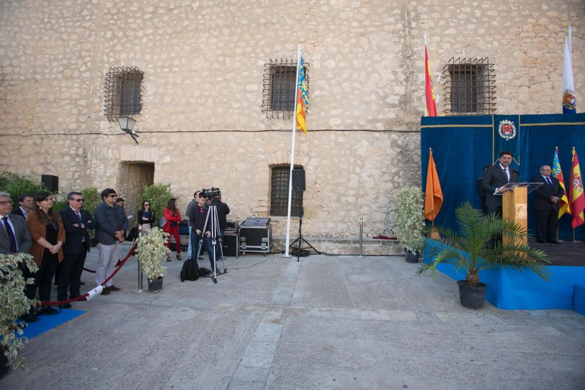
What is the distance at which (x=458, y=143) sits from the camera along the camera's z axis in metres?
7.44

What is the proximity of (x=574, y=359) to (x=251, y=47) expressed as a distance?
8989mm

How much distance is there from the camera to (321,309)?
4.17 meters

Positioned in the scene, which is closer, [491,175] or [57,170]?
[491,175]

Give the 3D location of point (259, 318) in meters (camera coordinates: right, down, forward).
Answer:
(-0.40, 1.49, 3.81)

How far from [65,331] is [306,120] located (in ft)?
22.4

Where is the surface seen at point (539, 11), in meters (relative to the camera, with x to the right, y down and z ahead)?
(6.46, -4.81, 8.24)

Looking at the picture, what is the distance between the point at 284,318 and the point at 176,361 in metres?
1.35

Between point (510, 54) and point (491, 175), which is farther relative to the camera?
point (510, 54)

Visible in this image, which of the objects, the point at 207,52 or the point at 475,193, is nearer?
the point at 475,193

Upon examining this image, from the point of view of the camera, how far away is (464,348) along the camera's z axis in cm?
313

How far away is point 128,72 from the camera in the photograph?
368 inches

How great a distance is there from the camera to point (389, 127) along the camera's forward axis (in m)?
8.38

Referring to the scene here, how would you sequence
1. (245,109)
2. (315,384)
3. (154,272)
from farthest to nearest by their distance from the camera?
(245,109), (154,272), (315,384)

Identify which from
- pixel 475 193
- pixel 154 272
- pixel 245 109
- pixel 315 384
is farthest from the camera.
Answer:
pixel 245 109

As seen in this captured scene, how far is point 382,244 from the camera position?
801 centimetres

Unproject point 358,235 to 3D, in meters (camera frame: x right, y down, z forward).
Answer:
(1.76, 1.07, 8.35)

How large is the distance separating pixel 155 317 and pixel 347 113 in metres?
6.72

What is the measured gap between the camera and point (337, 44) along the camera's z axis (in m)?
8.58

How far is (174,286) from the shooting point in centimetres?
513

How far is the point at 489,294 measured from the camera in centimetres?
450

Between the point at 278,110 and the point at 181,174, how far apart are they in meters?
3.28

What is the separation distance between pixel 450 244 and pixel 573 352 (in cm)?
272
